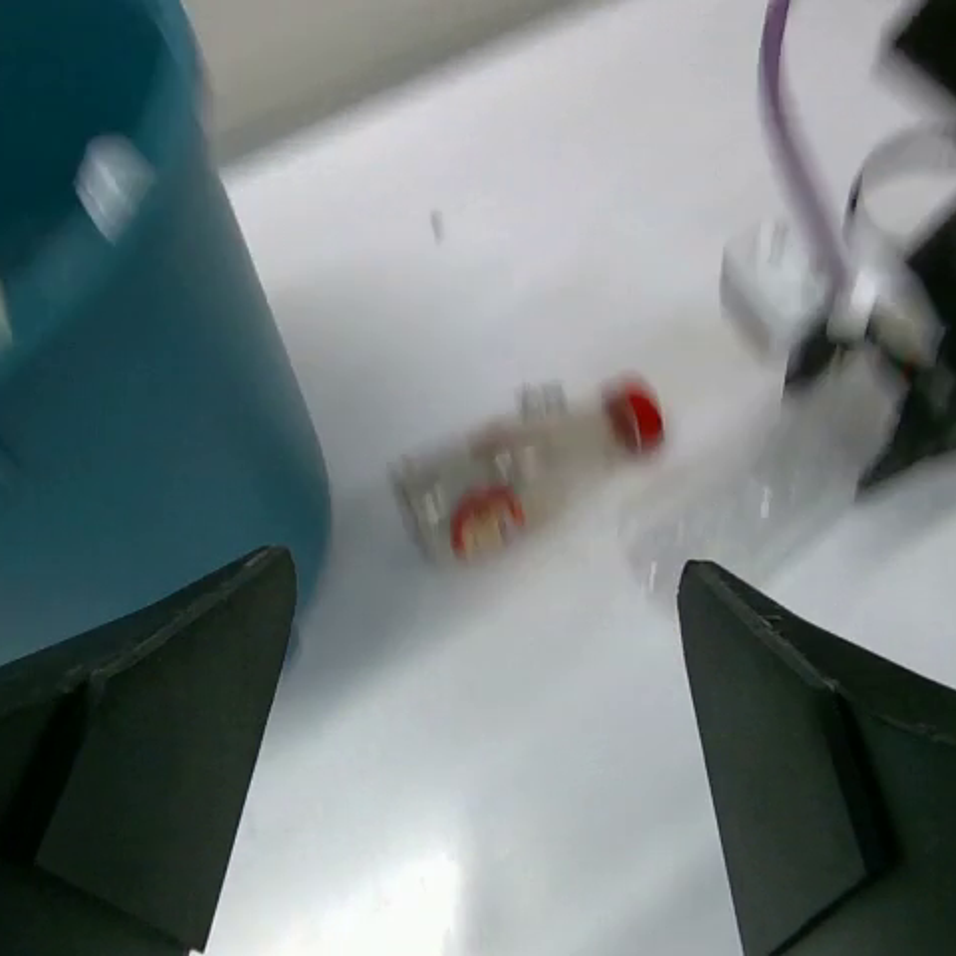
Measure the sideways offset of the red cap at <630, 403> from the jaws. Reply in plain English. 0.067 m to the right to line up with the red cap at <630, 403>.
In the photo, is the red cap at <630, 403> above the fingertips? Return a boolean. True.
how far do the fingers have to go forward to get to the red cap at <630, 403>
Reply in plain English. 0.221 m ahead.
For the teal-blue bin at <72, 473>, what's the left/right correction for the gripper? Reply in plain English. For the teal-blue bin at <72, 473>: 0.113 m to the left.
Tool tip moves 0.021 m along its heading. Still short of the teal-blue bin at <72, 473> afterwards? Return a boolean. true
